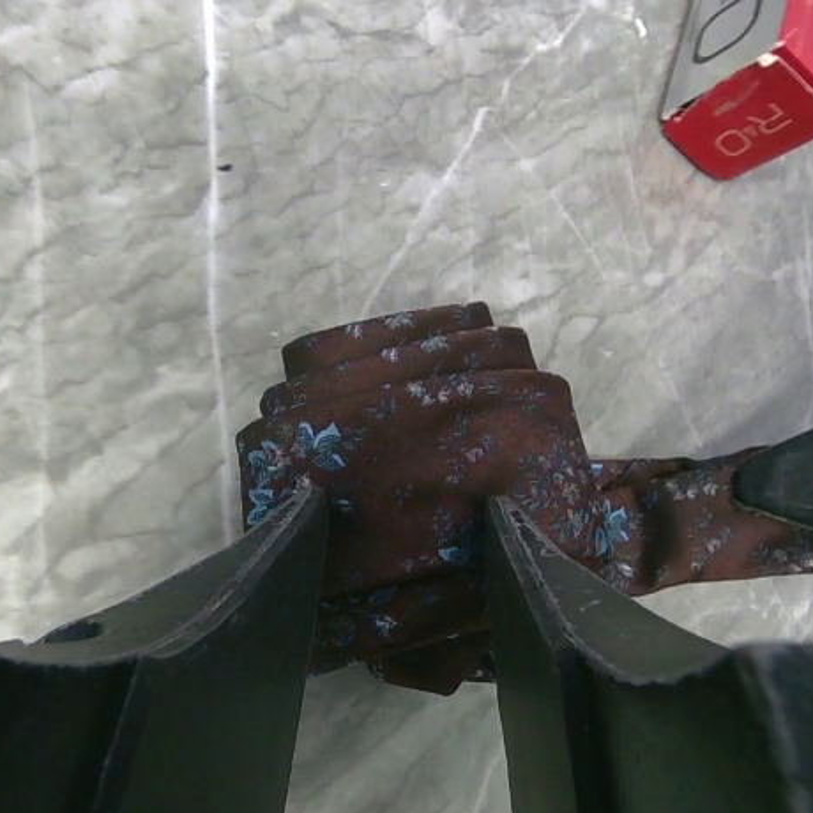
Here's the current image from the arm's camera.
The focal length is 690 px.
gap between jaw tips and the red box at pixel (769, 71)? ~18.2 centimetres
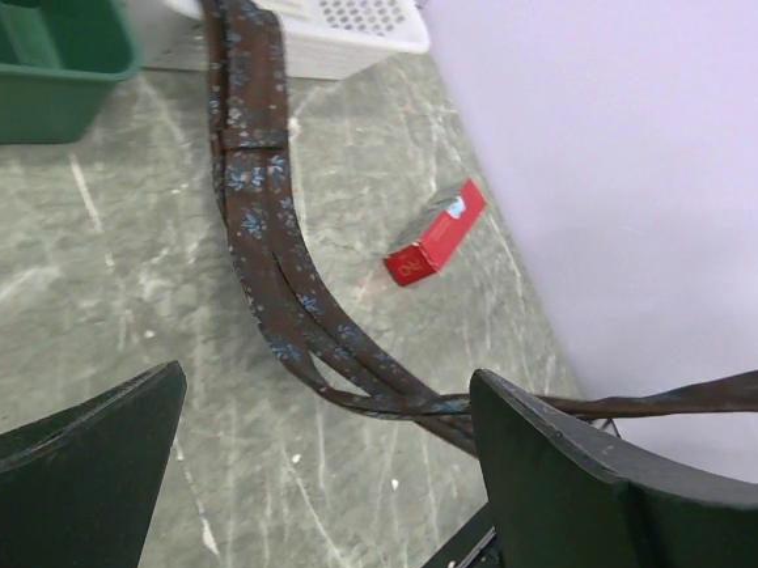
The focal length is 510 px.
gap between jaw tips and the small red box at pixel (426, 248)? ~38.6 centimetres
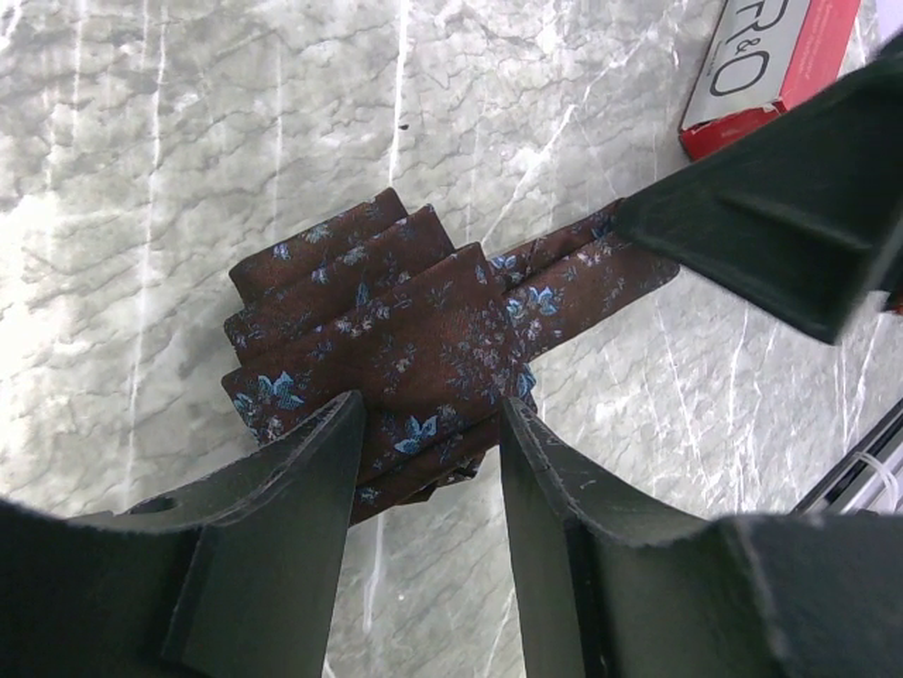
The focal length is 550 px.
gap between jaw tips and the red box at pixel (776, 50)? ~24.3 centimetres
